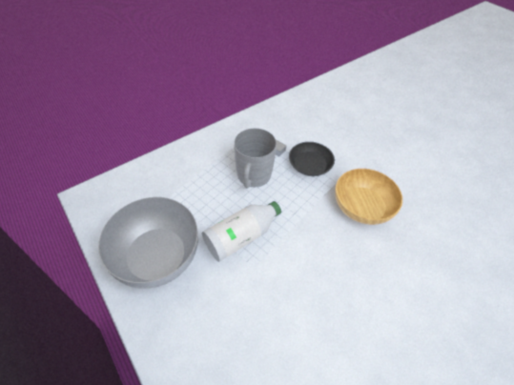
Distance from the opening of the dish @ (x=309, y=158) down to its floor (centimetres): 1.9
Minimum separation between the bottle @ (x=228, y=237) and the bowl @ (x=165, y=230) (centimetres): 0.8
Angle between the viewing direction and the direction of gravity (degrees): 37
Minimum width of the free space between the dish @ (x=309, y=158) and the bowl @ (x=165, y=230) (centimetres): 26.6
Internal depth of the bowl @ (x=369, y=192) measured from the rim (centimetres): 3.9
